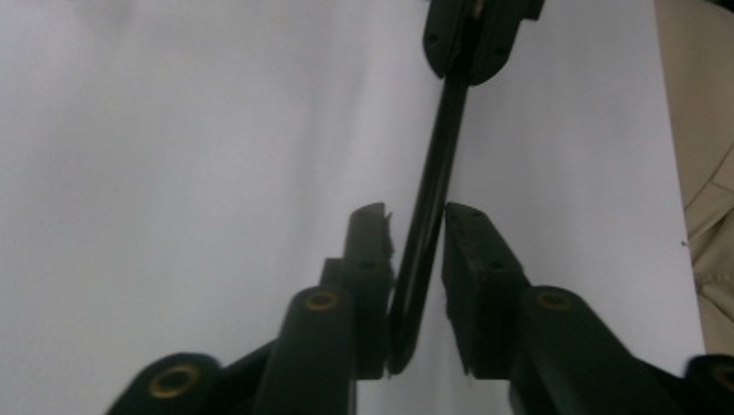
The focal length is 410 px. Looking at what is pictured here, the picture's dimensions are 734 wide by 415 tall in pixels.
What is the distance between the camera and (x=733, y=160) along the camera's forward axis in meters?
0.299

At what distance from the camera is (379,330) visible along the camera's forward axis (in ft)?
0.240

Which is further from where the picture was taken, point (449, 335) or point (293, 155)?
point (293, 155)

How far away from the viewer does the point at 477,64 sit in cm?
11.6

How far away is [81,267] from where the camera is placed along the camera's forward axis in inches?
6.15

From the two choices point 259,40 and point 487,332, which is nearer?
point 487,332

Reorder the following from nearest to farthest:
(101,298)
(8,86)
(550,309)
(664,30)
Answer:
(550,309) → (101,298) → (8,86) → (664,30)

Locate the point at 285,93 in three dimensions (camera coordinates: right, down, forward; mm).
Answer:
(-37, -52, 187)

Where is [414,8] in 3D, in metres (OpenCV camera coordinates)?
(0.025, -0.103, 0.209)

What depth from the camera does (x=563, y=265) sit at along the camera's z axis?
0.168m

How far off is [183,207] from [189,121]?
4.0cm

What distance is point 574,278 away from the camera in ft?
0.547

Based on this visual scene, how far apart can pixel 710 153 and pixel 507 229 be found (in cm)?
25.0

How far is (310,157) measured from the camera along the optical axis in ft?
0.582

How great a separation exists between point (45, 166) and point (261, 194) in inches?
3.51

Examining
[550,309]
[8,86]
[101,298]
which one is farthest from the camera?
[8,86]

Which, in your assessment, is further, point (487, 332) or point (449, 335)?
point (449, 335)

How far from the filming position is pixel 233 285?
157mm

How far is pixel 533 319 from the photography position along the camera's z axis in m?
0.064

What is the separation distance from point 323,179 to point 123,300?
0.089 meters

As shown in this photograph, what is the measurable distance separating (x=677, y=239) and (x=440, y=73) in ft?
0.460

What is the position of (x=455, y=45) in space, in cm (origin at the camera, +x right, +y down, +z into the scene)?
(2.5, -4.6, 11.4)

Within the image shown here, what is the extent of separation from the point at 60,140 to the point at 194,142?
0.055 metres
